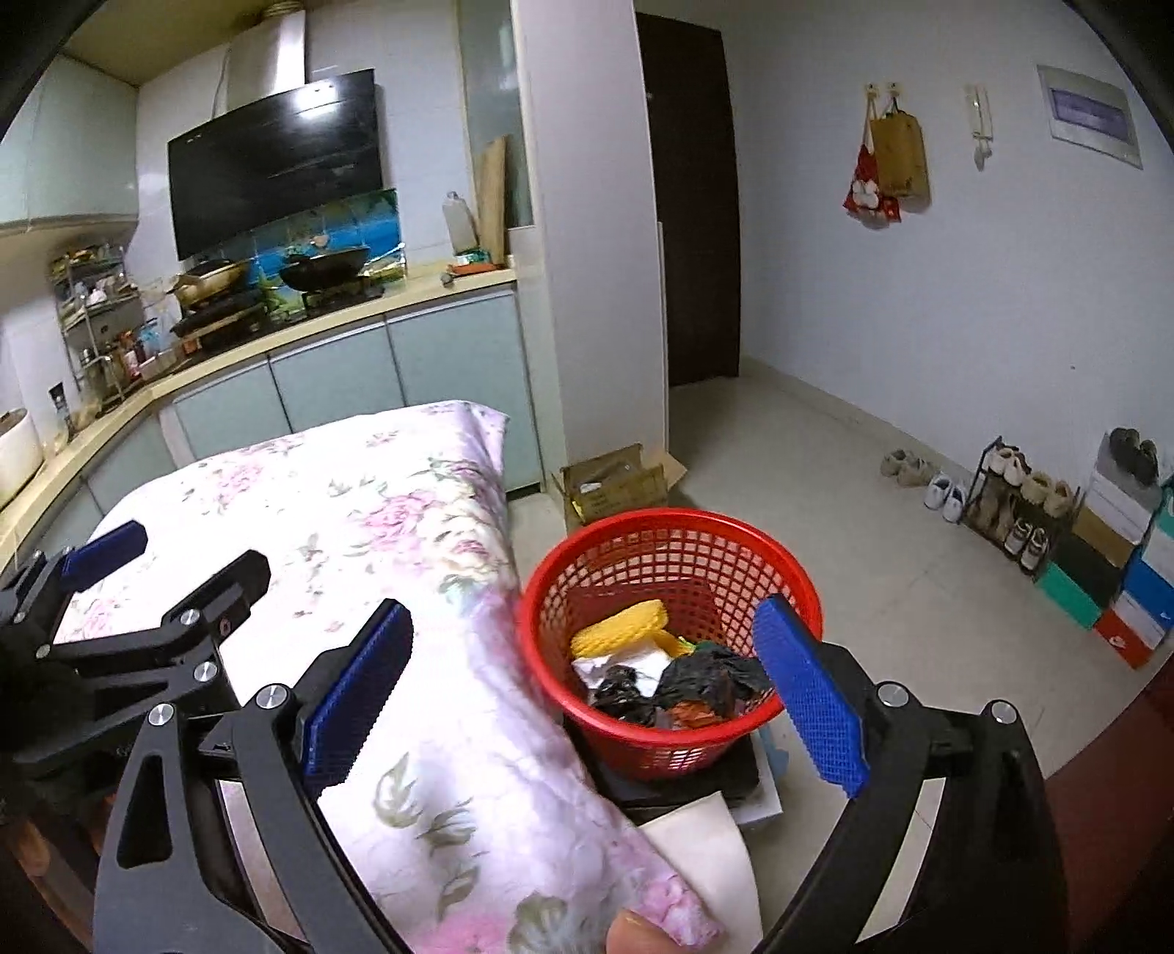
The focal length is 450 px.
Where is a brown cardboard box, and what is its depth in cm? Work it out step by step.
Position in the image: (625, 478)
Edge pixels: (563, 497), (683, 466)
Size in the image = √((683 − 563)² + (497 − 466)²) = 124 px
Actual size ≈ 33.9 cm
Distance from the camera = focal length × actual size / size in the image = 450 × 33.9 / 124 = 123.0 cm
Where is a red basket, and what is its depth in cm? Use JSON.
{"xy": [711, 568], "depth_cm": 37.4}
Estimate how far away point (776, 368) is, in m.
2.194
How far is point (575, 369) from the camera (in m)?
1.115
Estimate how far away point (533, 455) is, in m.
1.509
